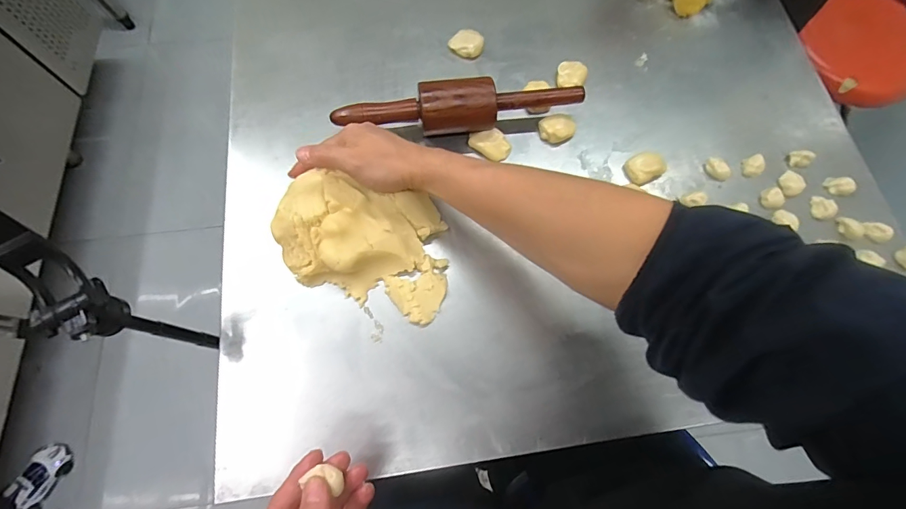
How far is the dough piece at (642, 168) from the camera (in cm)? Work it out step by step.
Edge pixels: (626, 176), (663, 158)
Physical size: about 5.2 cm
Apparent size = sqrt((663 - 626)^2 + (176 - 158)^2) = 41 px
Focal length: about 410 px
Distance from the camera = focal length * physical size / apparent size = 410 * 5.2 / 41 = 52.0 cm
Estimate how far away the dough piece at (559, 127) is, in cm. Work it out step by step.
Edge pixels: (538, 129), (576, 129)
Physical size: about 4.9 cm
Apparent size = 576 - 538 = 38 px
Distance from the camera = focal length * physical size / apparent size = 410 * 4.9 / 38 = 52.9 cm
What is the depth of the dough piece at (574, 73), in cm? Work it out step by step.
Edge pixels: (556, 73), (587, 73)
Physical size: about 4.3 cm
Apparent size = 587 - 556 = 31 px
Distance from the camera = focal length * physical size / apparent size = 410 * 4.3 / 31 = 56.9 cm
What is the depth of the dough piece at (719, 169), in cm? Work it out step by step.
Edge pixels: (703, 169), (731, 169)
Physical size: about 3.5 cm
Apparent size = 731 - 703 = 28 px
Distance from the camera = focal length * physical size / apparent size = 410 * 3.5 / 28 = 51.2 cm
